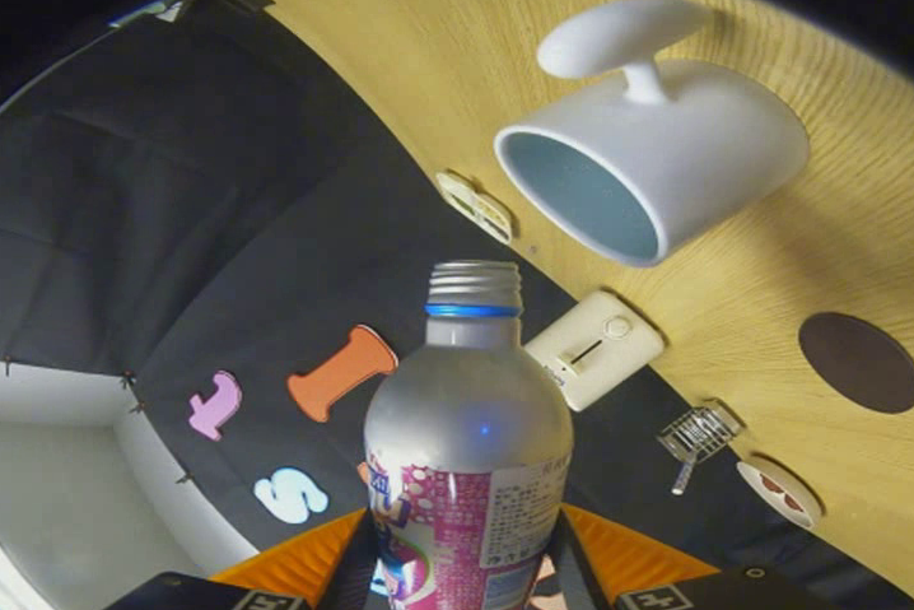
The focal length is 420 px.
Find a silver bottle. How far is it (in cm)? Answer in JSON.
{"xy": [470, 434], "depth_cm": 10.1}
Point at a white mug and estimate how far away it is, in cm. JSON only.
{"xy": [639, 161], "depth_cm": 8.2}
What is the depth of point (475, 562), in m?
0.11
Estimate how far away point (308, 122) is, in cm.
73.2
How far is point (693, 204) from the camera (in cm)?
8.8
